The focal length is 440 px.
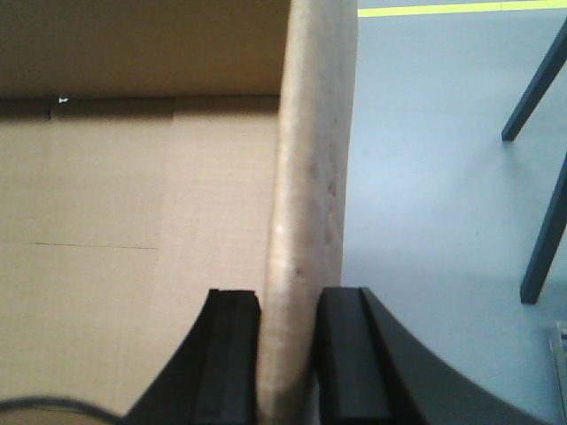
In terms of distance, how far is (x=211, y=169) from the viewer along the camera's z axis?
335 millimetres

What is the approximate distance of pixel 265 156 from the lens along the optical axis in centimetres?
32.7

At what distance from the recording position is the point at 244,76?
0.30m

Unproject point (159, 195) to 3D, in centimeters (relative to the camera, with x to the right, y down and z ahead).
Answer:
(-9.8, -0.1, 34.3)

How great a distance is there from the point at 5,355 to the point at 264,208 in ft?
0.67

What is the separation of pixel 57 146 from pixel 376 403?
370 mm

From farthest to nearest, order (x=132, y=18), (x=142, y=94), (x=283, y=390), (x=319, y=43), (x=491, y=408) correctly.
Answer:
1. (x=142, y=94)
2. (x=132, y=18)
3. (x=319, y=43)
4. (x=283, y=390)
5. (x=491, y=408)

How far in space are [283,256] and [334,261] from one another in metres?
0.05

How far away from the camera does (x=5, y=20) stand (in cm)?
24.3

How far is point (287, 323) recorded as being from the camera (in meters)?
0.09

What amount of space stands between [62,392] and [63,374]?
13 mm

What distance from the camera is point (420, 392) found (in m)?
0.07

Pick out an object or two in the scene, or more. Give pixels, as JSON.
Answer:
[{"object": "grey floor", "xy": [425, 177]}]

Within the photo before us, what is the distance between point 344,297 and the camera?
105 millimetres

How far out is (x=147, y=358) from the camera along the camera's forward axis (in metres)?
0.31

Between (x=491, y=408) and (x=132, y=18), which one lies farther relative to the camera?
(x=132, y=18)

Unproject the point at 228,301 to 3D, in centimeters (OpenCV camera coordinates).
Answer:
(-1.4, 2.5, 10.6)

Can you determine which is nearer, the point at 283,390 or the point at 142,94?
the point at 283,390
